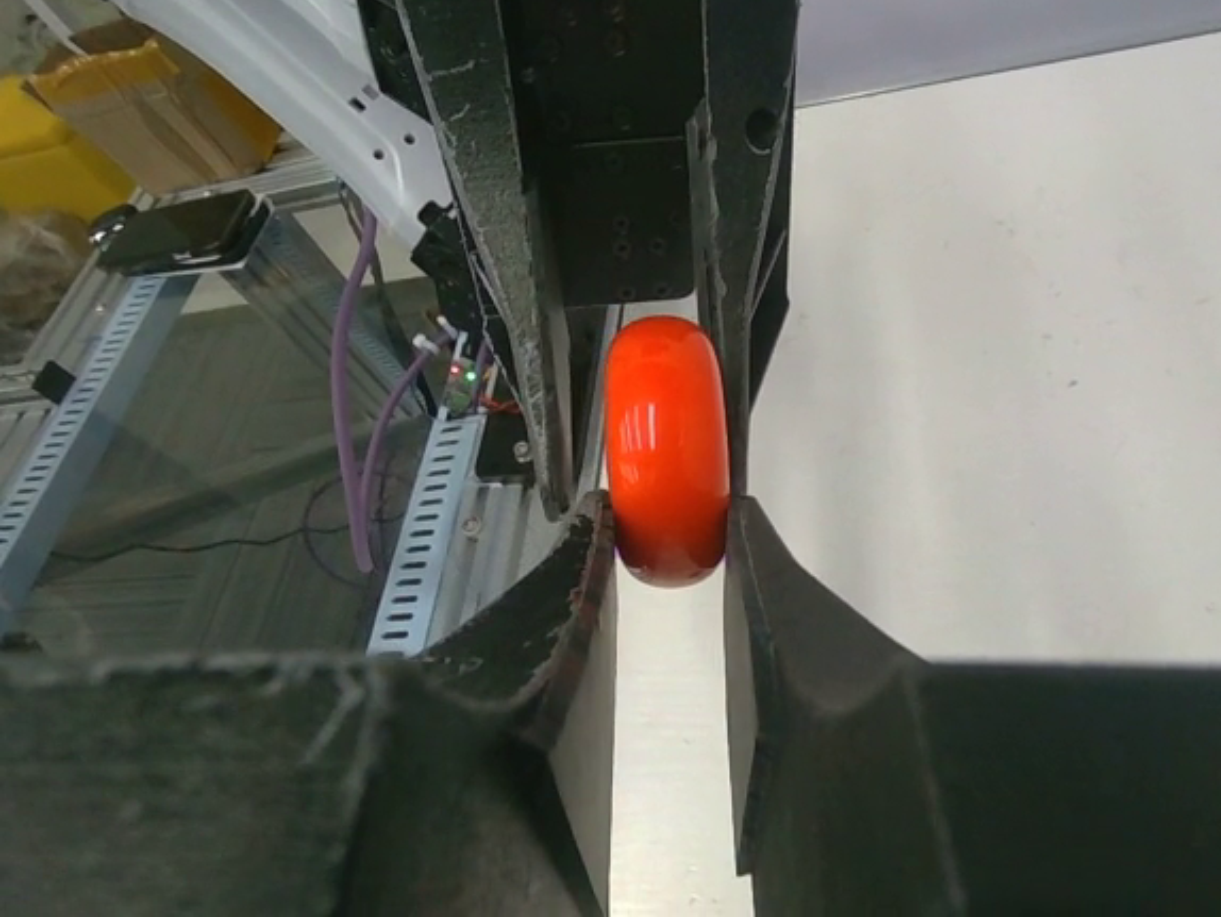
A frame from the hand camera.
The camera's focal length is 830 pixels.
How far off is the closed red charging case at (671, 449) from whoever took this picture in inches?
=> approx. 5.1 in
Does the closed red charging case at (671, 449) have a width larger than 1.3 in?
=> no
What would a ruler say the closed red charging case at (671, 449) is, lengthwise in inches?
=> approx. 1.8 in
